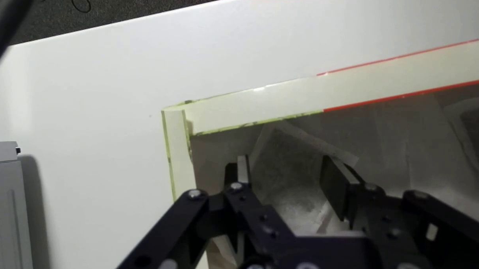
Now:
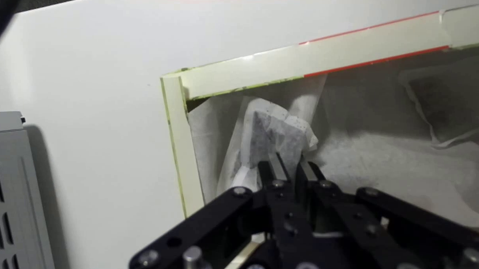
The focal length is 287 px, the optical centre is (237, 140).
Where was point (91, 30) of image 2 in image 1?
[95, 60]
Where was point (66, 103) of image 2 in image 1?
[65, 134]
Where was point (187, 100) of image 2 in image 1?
[191, 135]
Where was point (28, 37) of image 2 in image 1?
[32, 66]
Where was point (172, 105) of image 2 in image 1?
[174, 142]
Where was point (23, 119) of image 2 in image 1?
[18, 150]
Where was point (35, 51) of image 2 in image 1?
[37, 80]
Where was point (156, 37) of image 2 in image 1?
[160, 68]
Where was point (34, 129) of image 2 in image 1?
[29, 160]
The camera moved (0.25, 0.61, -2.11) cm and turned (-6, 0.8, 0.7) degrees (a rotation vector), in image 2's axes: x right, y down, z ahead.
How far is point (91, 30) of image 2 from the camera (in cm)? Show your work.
In image 1: (95, 60)
Lens distortion: small
With the camera's turn undone = (95, 60) rotated by (6, -0.8, -0.7) degrees = (84, 28)
Disparity in x = 84 - 91 = -7 px, too small to triangulate
Estimated depth: about 32.8 cm
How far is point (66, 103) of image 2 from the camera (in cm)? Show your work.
In image 1: (65, 134)
Lens distortion: small
With the camera's turn undone = (65, 134) rotated by (6, -0.8, -0.7) degrees = (58, 106)
Disparity in x = 58 - 66 = -8 px, too small to triangulate
Estimated depth: about 35.0 cm
